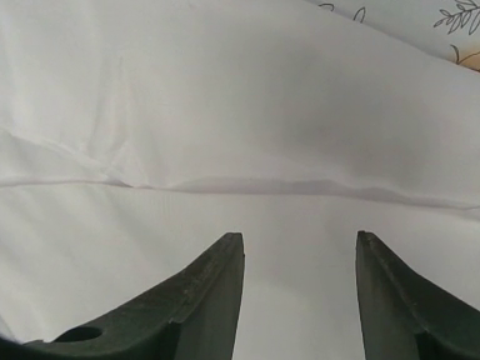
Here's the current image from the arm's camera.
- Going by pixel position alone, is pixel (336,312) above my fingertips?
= no
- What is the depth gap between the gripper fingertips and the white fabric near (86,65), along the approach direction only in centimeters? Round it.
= 8
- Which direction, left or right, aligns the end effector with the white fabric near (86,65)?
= left
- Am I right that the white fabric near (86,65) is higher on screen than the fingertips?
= yes
